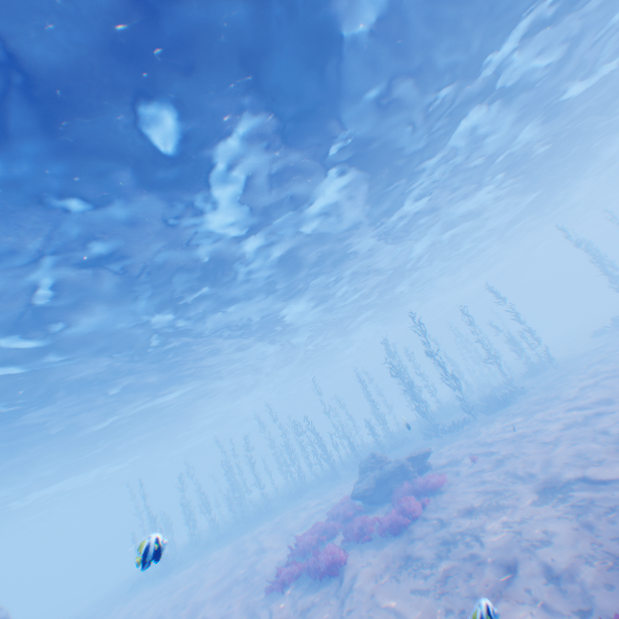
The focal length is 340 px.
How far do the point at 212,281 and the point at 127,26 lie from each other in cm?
1111

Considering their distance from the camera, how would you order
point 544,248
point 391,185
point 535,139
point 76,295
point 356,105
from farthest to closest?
point 544,248
point 535,139
point 391,185
point 76,295
point 356,105

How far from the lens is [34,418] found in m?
21.0

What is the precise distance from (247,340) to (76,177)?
63.8 feet

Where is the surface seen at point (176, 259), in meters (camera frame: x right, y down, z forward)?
(-5.64, -2.11, 14.14)

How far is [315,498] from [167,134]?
24.2m

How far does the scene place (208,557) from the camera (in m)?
24.0

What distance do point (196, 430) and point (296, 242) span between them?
46.9 metres

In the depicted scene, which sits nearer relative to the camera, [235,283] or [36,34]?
[36,34]

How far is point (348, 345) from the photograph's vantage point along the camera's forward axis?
52.3m

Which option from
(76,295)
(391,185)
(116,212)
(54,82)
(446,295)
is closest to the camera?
(54,82)

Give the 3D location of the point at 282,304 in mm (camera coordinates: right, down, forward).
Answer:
(-2010, -405, 24240)

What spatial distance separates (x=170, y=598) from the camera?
1843 cm

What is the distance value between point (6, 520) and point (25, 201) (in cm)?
5778

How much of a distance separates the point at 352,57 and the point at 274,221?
22.6 feet

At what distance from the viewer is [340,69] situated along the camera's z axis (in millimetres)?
10037

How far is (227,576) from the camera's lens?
1685 cm

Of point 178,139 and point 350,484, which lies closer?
point 178,139

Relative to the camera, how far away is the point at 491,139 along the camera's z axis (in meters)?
18.1

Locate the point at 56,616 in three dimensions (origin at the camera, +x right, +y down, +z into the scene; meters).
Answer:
(-27.26, 32.96, 35.99)

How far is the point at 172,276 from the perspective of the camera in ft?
49.3

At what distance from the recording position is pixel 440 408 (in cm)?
3037

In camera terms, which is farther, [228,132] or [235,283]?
[235,283]
